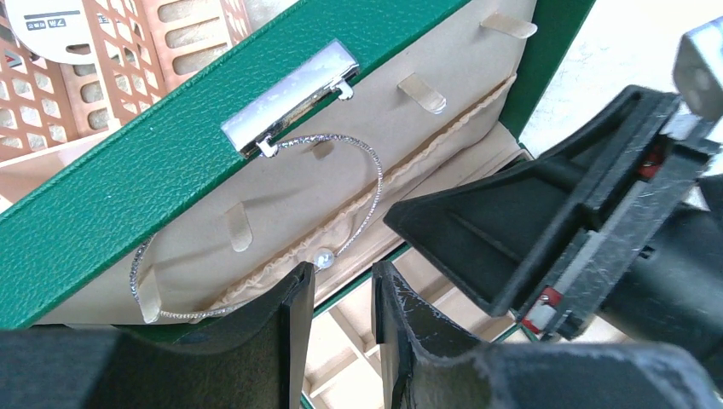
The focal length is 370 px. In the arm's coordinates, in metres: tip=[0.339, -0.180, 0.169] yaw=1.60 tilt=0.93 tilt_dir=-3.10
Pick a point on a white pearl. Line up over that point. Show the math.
White pearl: pixel (325, 255)
Where the gripper would land: (355, 259)
Offset right in the image ≈ -0.016 m
Offset up in the image ≈ 0.004 m
Image right, in the arm's axes = (cos(yaw), sin(yaw)) = (cos(1.60), sin(1.60)) = (-0.029, 1.000)
Image up, in the arm's axes = (-sin(yaw), cos(yaw)) = (-1.000, -0.029)
Move = offset right × image right + offset up × image up = -0.016 × (-0.029, 1.000) + 0.004 × (-1.000, -0.029) = (-0.004, -0.016) m
Goal = tip + move = (0.339, -0.180) + (-0.004, -0.016) = (0.335, -0.196) m
Length of the move = √((-0.004)² + (-0.016)²) = 0.016 m
Lined up before the move (within 0.02 m)? 0.016 < 0.02, so yes
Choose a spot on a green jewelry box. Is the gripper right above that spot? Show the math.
Green jewelry box: pixel (81, 221)
Where the gripper would land: (355, 259)
Offset right in the image ≈ -0.064 m
Offset up in the image ≈ 0.016 m
Image right, in the arm's axes = (cos(yaw), sin(yaw)) = (cos(1.60), sin(1.60)) = (-0.029, 1.000)
Image up, in the arm's axes = (-sin(yaw), cos(yaw)) = (-1.000, -0.029)
Move = offset right × image right + offset up × image up = -0.064 × (-0.029, 1.000) + 0.016 × (-1.000, -0.029) = (-0.014, -0.064) m
Goal = tip + move = (0.339, -0.180) + (-0.014, -0.064) = (0.325, -0.244) m
Length of the move = √((-0.014)² + (-0.064)²) = 0.066 m
Lined up (within 0.02 m)? 0.066 ≥ 0.02, so no
